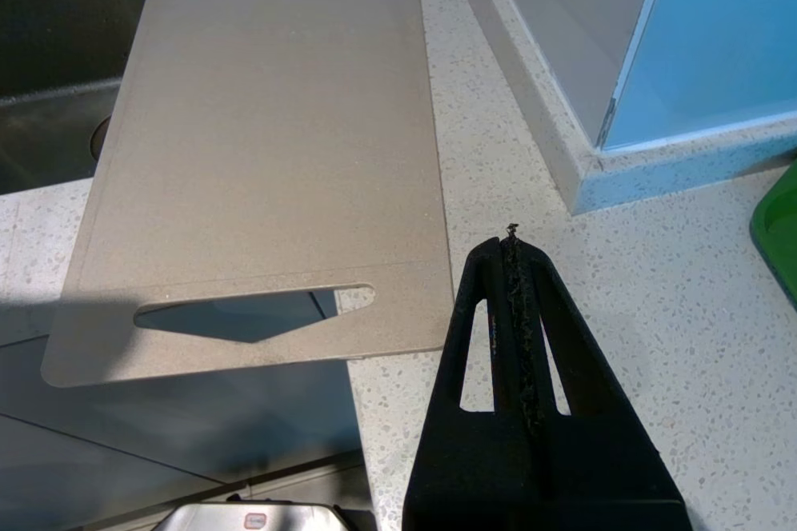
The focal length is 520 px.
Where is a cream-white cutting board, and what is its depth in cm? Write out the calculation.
Location: (264, 169)
Edges: (90, 191), (437, 158)
Apparent size = sqrt((437 - 90)**2 + (191 - 158)**2) = 349 px
Physical size ~ 25.5 cm
Depth = focal length * physical size / apparent size = 520 * 25.5 / 349 = 38.0 cm
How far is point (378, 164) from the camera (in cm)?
38.7
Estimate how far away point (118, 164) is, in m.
0.386
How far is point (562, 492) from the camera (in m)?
0.072
